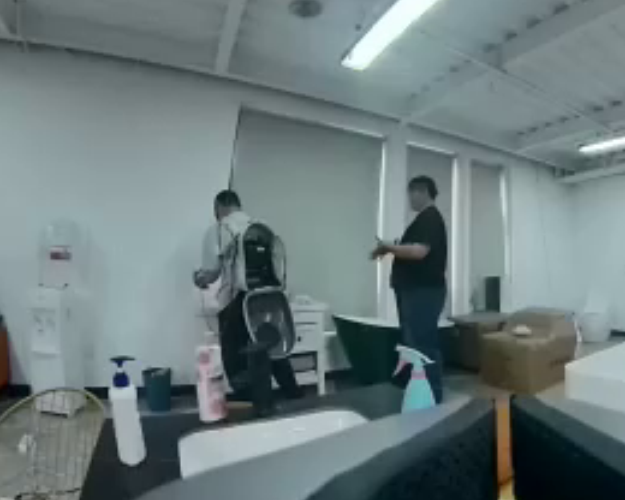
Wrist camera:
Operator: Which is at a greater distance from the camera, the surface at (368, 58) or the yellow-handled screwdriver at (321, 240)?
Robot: I don't see a yellow-handled screwdriver.
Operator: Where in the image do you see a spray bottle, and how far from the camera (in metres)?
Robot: (414, 383), 0.80 m
